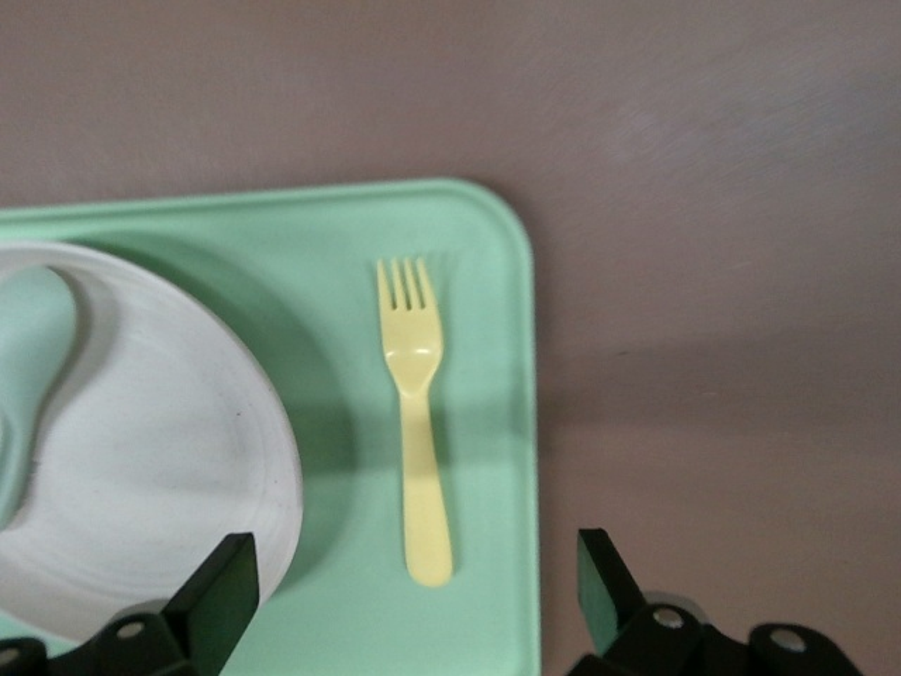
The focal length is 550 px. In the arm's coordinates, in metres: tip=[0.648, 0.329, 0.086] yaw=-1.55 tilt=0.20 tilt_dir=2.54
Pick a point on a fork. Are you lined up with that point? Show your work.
Fork: pixel (414, 407)
Where the gripper would land: (449, 422)
Error right in the image ≈ -0.015 m
Error up in the image ≈ 0.009 m
Image right, in the arm's axes = (cos(yaw), sin(yaw)) = (cos(-1.55), sin(-1.55)) = (0.021, -1.000)
Image up, in the arm's axes = (-sin(yaw), cos(yaw)) = (1.000, 0.021)
Move = error right * image right + error up * image up = -0.015 * (0.021, -1.000) + 0.009 * (1.000, 0.021) = (0.009, 0.015) m
Target = tip + move = (0.648, 0.329) + (0.009, 0.015) = (0.657, 0.344) m
Length of the move = sqrt(0.009^2 + 0.015^2) = 0.017 m
Lined up (within 0.02 m)? 0.017 < 0.02, so yes
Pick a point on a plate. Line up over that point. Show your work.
Plate: pixel (154, 435)
Where the gripper would land: (449, 422)
Error right in the image ≈ -0.139 m
Error up in the image ≈ -0.008 m
Image right, in the arm's axes = (cos(yaw), sin(yaw)) = (cos(-1.55), sin(-1.55)) = (0.021, -1.000)
Image up, in the arm's axes = (-sin(yaw), cos(yaw)) = (1.000, 0.021)
Move = error right * image right + error up * image up = -0.139 * (0.021, -1.000) + (-0.008) * (1.000, 0.021) = (-0.011, 0.139) m
Target = tip + move = (0.648, 0.329) + (-0.011, 0.139) = (0.637, 0.468) m
Length of the move = sqrt((-0.011)^2 + 0.139^2) = 0.139 m
Already lined up (within 0.02 m)? 0.139 >= 0.02, so no
